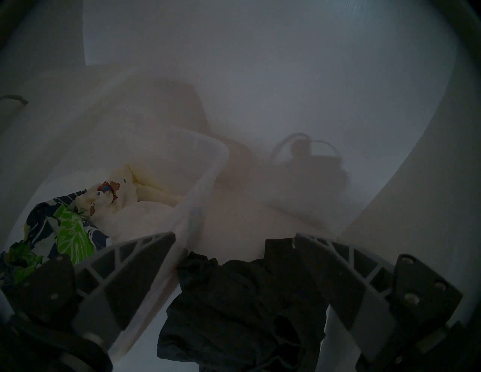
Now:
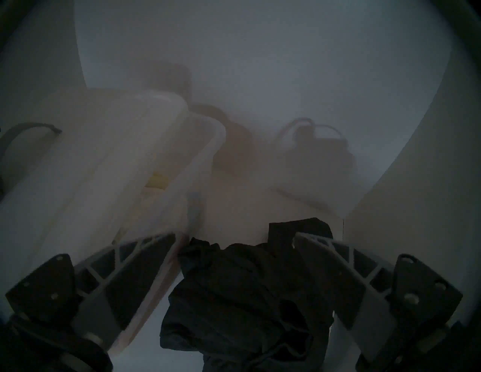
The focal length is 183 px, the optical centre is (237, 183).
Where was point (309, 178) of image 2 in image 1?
[305, 196]
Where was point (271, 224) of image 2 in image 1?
[267, 241]
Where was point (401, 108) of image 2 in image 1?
[395, 133]
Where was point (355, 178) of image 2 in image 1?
[349, 198]
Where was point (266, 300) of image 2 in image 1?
[261, 315]
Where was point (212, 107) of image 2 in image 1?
[214, 125]
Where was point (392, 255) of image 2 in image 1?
hidden
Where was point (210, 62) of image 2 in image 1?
[213, 83]
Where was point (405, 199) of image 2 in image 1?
[396, 219]
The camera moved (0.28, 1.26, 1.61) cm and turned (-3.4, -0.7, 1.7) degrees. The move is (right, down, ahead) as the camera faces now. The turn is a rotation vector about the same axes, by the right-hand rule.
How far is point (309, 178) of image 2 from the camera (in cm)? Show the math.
Match in image 1: (305, 196)
Lens distortion: small
Without the rotation = (305, 196) rotated by (3.4, 0.7, -1.7) degrees = (308, 183)
Parallax in y = 183 - 178 = 5 px, too small to triangulate
Estimated depth: about 44.6 cm
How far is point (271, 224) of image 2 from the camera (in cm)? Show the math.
Match in image 1: (267, 241)
Lens distortion: small
Without the rotation = (267, 241) rotated by (3.4, 0.7, -1.7) degrees = (270, 228)
Parallax in y = 228 - 224 = 4 px, too small to triangulate
Estimated depth: about 39.8 cm
